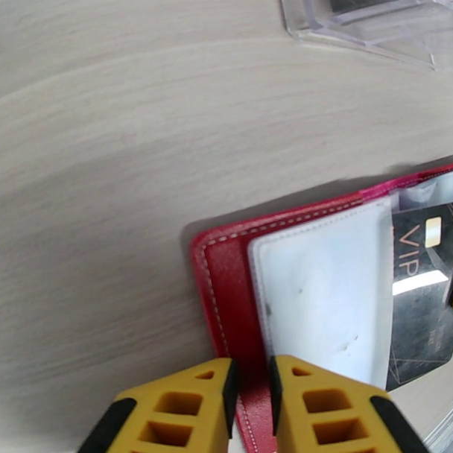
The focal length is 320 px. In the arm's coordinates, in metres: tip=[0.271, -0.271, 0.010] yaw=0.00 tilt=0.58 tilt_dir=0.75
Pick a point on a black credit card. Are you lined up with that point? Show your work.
Black credit card: pixel (429, 298)
Spot straight below the gripper: (248, 377)
Error right in the picture ≈ 0.077 m
Error up in the picture ≈ 0.017 m
Picture right, in the arm's axes = (cos(yaw), sin(yaw)) = (cos(0.00), sin(0.00)) = (1.000, 0.000)
Picture up, in the arm's axes = (-sin(yaw), cos(yaw)) = (0.000, 1.000)
Move = error right * picture right + error up * picture up = 0.077 * (1.000, 0.000) + 0.017 * (0.000, 1.000) = (0.077, 0.017) m
New position = tip + move = (0.271, -0.271) + (0.077, 0.017) = (0.348, -0.254) m
Length of the move = sqrt(0.077^2 + 0.017^2) = 0.079 m
Lined up (within 0.02 m)? 0.079 >= 0.02, so no
